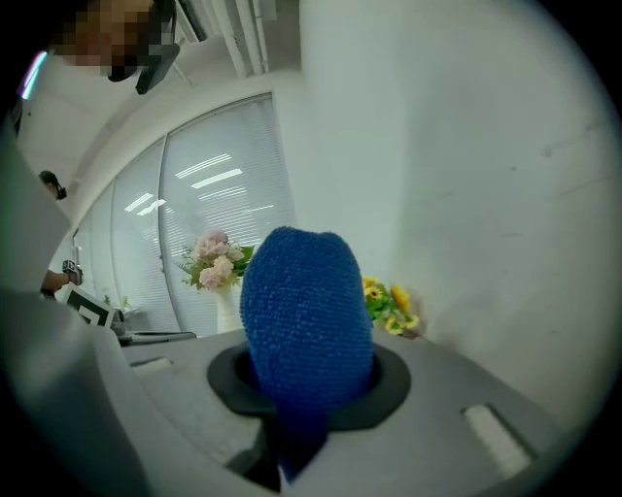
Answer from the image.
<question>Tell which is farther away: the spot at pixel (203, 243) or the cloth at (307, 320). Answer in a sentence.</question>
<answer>Of the spot at pixel (203, 243) and the cloth at (307, 320), the more remote from the camera is the spot at pixel (203, 243).</answer>
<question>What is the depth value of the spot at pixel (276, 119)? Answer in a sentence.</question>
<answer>The camera is separated from the spot at pixel (276, 119) by 89.0 centimetres.</answer>
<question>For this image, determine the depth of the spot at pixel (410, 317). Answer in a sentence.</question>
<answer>Along the camera's viewing axis, the spot at pixel (410, 317) is 25.6 centimetres out.</answer>
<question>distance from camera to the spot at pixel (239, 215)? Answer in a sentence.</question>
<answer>From where the picture was taken, the spot at pixel (239, 215) is about 86.6 centimetres away.</answer>
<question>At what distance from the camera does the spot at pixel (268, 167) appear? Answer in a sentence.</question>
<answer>From the viewpoint of this photo, the spot at pixel (268, 167) is 87.3 centimetres away.</answer>
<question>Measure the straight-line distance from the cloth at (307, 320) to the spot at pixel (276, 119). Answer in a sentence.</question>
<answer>distance from the cloth at (307, 320) to the spot at pixel (276, 119) is roughly 132.9 centimetres</answer>
